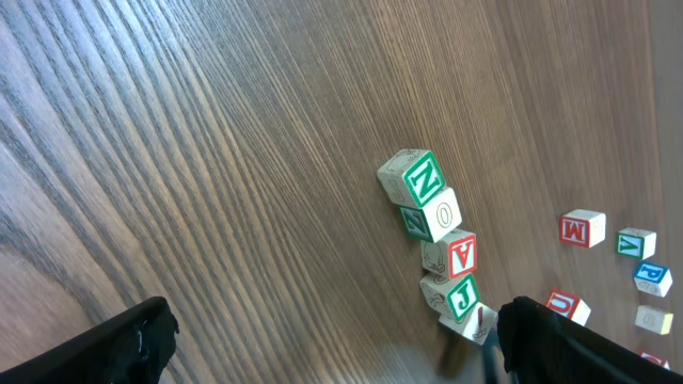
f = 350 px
TCP to the green-faced cube at (411, 177) along tool axis:
136 mm.
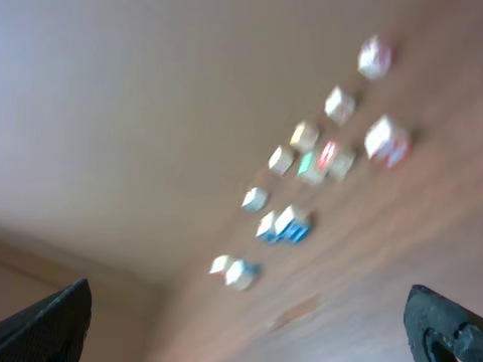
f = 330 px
TCP to the red-printed white cube at (386, 137) along tool axis:
237 mm.
